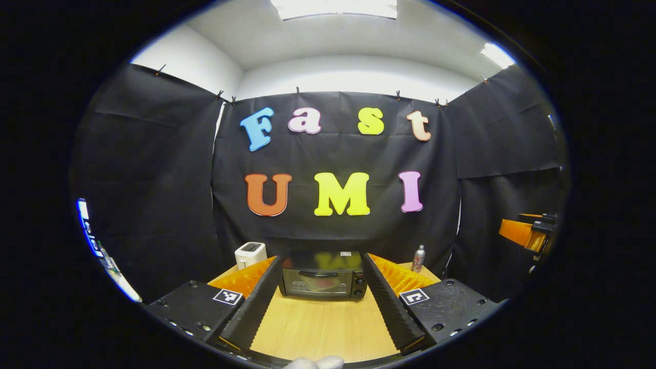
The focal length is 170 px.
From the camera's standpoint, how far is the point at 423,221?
88.3cm

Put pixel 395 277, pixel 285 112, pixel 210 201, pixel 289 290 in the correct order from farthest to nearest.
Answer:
pixel 285 112, pixel 210 201, pixel 289 290, pixel 395 277

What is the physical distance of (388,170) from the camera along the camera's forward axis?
95.0 cm

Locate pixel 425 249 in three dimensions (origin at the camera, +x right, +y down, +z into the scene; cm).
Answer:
(63.2, 44.6, 85.6)

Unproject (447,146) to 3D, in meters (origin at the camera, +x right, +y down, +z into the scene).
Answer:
(0.818, -0.327, 0.860)

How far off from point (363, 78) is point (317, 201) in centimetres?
120.0

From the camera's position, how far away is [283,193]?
91.0cm

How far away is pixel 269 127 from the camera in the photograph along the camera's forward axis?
933 millimetres

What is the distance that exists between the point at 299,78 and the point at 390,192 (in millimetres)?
1234

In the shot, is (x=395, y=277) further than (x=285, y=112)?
No

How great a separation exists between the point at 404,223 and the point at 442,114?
934 millimetres

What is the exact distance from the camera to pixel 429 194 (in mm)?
891

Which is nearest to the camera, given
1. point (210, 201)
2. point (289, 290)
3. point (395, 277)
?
point (395, 277)

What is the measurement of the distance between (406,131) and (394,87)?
53.3 cm

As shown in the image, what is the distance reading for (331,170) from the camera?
0.943m

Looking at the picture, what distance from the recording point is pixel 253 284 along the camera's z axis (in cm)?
8.5

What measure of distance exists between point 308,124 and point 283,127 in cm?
15.7

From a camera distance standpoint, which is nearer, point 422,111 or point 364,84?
point 422,111

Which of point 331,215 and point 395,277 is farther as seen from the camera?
point 331,215

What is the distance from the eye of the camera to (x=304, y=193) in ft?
3.021

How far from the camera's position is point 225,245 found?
85.1 cm

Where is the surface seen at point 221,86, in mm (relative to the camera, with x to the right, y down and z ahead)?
(-883, -964, 877)

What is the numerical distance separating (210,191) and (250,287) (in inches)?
39.69
